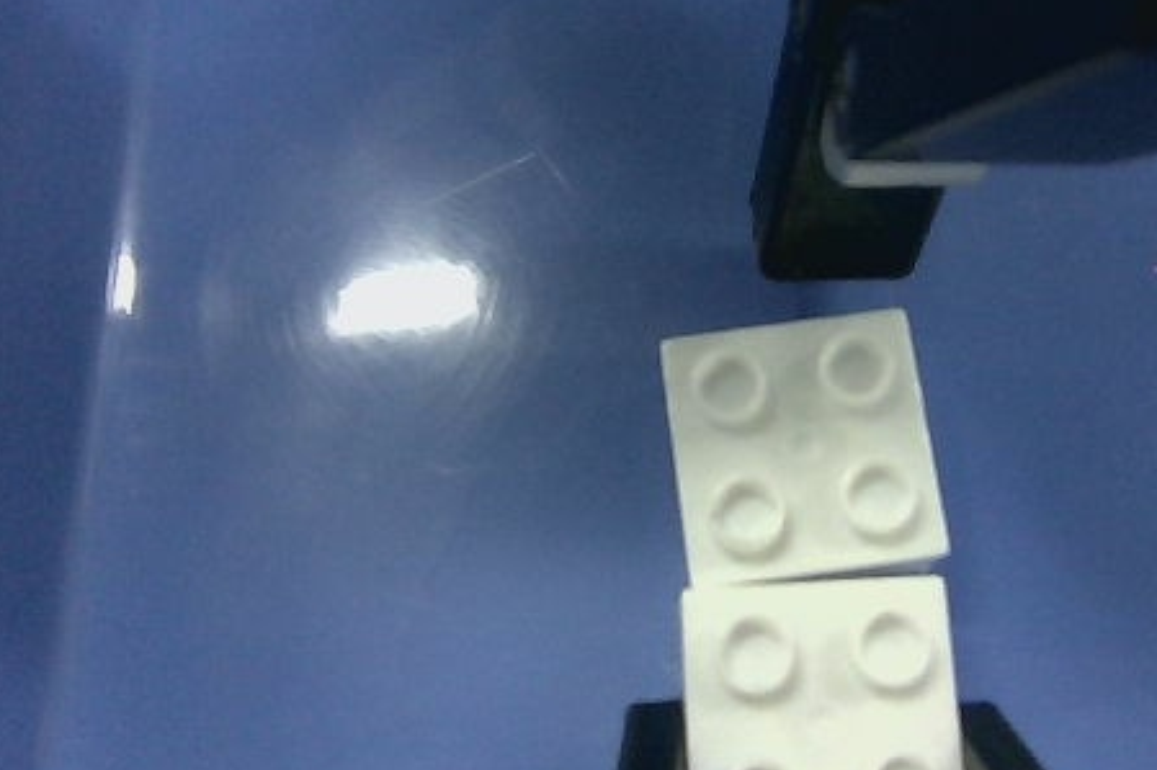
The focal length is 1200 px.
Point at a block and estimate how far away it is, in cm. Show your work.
Location: (823, 750)
Endpoints: (686, 733), (956, 717)
Size in pixels = √((956 − 686)² + (733 − 717)²) = 270 px
True size ≈ 3.0 cm
Distance = focal length × true size ÷ size in pixels = 1200 × 3.0 ÷ 270 = 13.3 cm
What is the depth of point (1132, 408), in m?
0.169
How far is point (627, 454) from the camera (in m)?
0.168
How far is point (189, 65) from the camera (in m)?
0.188
